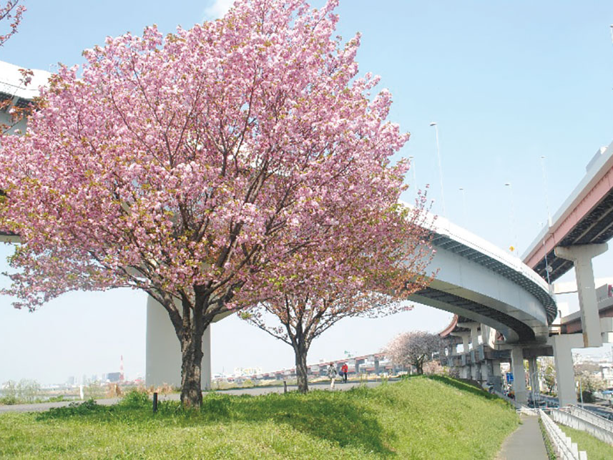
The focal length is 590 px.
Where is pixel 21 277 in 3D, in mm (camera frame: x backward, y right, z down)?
(-14684, -7018, 1179)

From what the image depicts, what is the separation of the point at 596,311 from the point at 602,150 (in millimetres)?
23203

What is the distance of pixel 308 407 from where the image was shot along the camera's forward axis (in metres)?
18.5

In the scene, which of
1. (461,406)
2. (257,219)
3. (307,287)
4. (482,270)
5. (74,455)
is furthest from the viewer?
(482,270)

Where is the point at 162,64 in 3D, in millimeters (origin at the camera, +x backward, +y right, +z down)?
(-13738, -3324, -3839)

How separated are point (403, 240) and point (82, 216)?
12.5m

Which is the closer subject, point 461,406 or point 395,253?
point 395,253

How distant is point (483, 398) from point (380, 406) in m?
28.4

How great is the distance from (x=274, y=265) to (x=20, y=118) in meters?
6.32

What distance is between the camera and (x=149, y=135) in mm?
13603

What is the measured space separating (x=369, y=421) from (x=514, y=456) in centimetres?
731

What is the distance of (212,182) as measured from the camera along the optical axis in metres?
13.4

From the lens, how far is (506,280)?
45.2 m

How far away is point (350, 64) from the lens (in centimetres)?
1476

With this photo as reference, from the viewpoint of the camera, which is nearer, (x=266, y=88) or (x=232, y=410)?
(x=266, y=88)

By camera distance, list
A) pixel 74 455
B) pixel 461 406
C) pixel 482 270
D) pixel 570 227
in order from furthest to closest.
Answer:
pixel 570 227
pixel 482 270
pixel 461 406
pixel 74 455

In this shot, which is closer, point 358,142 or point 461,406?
point 358,142

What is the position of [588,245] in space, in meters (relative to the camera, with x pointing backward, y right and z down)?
(-55.51, 26.75, 1.42)

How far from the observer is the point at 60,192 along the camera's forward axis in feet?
44.2

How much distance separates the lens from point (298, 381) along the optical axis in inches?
1094

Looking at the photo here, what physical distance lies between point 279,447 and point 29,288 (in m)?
7.37

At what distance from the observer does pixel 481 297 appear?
133 feet

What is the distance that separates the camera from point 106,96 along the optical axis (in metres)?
14.1
